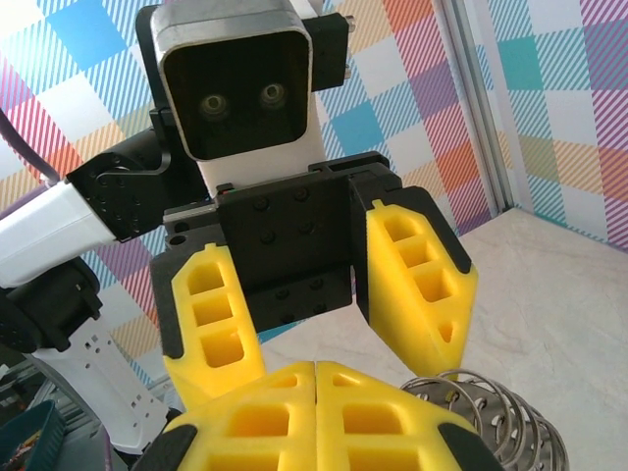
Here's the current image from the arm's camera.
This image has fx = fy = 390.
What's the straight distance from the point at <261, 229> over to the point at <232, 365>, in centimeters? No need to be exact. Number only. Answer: 6
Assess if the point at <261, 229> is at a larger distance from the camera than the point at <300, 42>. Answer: Yep.
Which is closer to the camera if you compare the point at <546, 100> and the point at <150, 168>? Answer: point at <150, 168>
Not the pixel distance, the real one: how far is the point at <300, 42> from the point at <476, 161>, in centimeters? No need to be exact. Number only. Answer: 83
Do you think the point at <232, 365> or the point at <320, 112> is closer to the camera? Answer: point at <232, 365>
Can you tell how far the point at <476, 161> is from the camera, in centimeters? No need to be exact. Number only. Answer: 84
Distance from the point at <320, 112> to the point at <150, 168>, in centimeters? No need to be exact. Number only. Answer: 55
